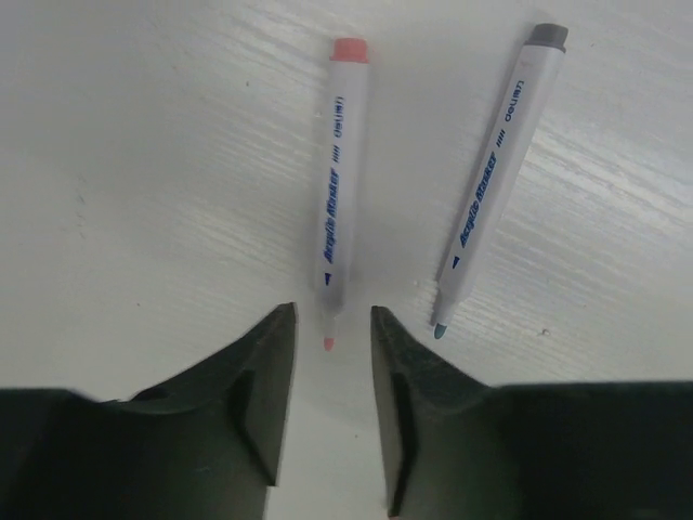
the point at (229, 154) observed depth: 14.9 cm
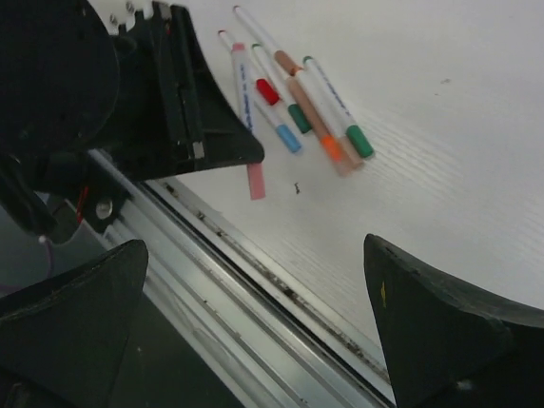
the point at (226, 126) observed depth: 26.1 cm
